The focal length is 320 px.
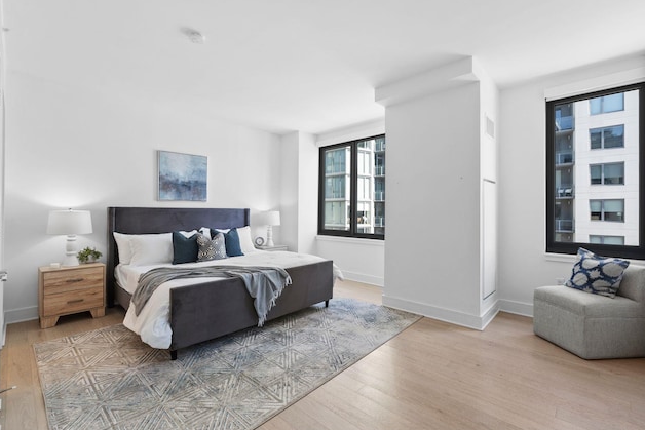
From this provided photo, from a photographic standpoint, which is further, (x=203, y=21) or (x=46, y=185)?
(x=46, y=185)

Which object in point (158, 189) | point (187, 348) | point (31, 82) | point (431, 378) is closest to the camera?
point (431, 378)

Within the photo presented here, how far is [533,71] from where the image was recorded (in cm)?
326

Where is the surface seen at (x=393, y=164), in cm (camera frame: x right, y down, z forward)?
(85, -60, 379)

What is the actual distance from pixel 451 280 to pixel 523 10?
7.84 ft

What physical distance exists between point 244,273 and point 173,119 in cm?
274

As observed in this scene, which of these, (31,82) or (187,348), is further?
(31,82)

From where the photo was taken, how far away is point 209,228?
15.1 ft

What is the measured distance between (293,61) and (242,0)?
898 millimetres

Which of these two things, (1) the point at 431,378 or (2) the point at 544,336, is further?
(2) the point at 544,336

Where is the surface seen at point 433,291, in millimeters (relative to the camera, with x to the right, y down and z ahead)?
(1202, 830, 3448)

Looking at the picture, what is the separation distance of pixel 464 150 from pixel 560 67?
1.24 metres

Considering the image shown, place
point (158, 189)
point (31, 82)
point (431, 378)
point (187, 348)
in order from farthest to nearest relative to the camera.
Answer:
point (158, 189), point (31, 82), point (187, 348), point (431, 378)

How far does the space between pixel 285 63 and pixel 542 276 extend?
3520mm

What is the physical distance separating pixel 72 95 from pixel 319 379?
402cm

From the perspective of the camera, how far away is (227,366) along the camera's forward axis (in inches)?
93.3

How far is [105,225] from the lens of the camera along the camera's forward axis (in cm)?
389

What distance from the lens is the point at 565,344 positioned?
263 centimetres

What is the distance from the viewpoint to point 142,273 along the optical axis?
3.16m

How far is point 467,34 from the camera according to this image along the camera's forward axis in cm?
262

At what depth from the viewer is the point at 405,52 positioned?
293cm

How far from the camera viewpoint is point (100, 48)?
9.29 feet

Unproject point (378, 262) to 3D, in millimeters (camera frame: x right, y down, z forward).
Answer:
(877, 739, 5008)
